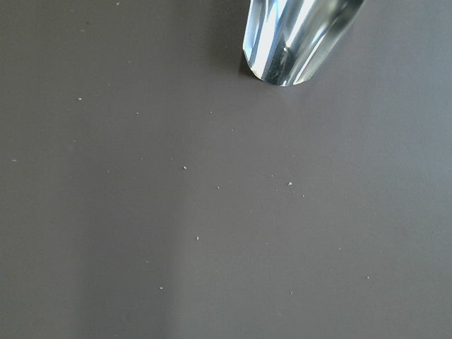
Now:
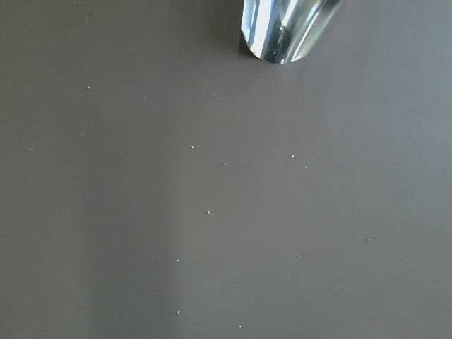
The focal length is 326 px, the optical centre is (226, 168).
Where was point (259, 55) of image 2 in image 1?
[260, 75]
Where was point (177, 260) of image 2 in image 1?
[161, 287]
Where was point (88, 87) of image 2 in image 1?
[79, 98]
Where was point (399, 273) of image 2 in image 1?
[399, 316]
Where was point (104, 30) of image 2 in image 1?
[100, 41]
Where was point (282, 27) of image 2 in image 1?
[286, 48]
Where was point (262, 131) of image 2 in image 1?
[259, 155]
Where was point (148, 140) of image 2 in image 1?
[138, 158]
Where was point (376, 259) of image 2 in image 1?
[374, 299]
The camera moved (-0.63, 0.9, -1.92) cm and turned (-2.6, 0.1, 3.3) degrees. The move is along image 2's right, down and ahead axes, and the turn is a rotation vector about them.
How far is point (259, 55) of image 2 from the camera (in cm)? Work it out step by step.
In image 1: (260, 75)
Lens distortion: small
Without the rotation = (260, 75) rotated by (2.6, -0.1, -3.3) degrees = (254, 57)
Disparity in x = 254 - 259 = -5 px, too small to triangulate
Depth ≈ 31.5 cm
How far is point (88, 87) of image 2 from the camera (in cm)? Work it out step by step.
In image 1: (79, 98)
Lens distortion: small
Without the rotation = (79, 98) rotated by (2.6, -0.1, -3.3) degrees = (73, 91)
Disparity in x = 73 - 88 = -15 px
Pixels from centre = 73 - 226 = -153 px
Depth = (focal length * move right - pixels from centre * move ahead) / disparity = (326 * (-0.63) - (-153) * (-1.92)) / (-15) = (-205.38 - 293.76) / (-15) = -499.14 / (-15) = 33.3 cm
